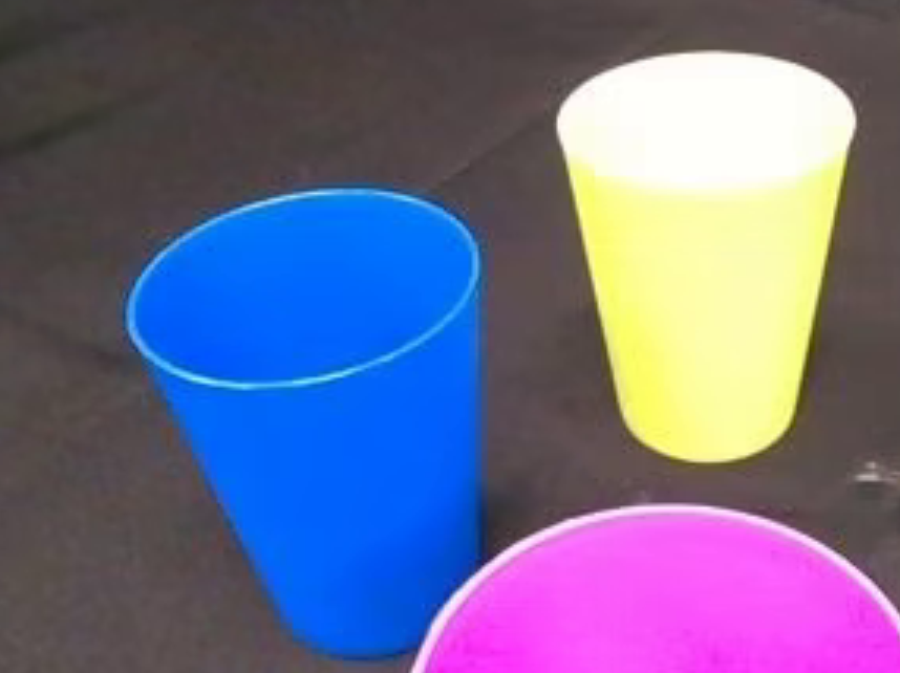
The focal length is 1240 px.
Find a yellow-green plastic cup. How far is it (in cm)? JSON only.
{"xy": [703, 155], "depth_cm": 29.8}
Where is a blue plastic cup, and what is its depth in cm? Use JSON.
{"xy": [303, 328], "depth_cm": 26.3}
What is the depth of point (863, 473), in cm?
29.4
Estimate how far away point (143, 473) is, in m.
0.308
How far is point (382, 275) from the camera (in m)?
0.257
